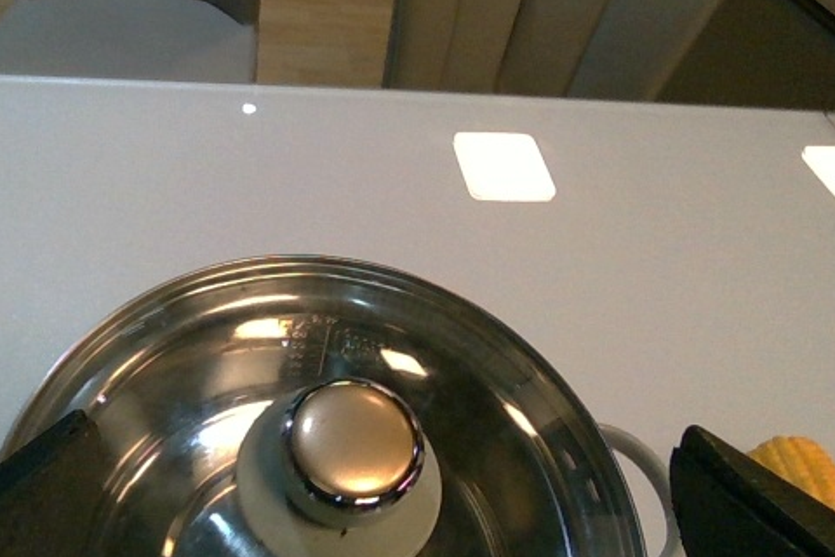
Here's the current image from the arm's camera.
Operator: For the corn, give the up-or-down offset from the gripper's boresight in the wrist image. A rough figure will do. Answer in a sentence.
Robot: In the tool frame, the up-or-down offset from the tool line to the corn is 222 millimeters down.
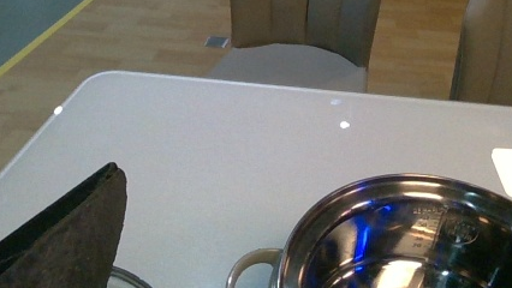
Operator: For the pot seen at (405,268), give the up-or-down offset from the gripper's boresight in the wrist image. A rough figure will do. Answer in a sentence.
Robot: In the tool frame, the up-or-down offset from the tool line to the pot seen at (405,268) is 278 millimeters down.
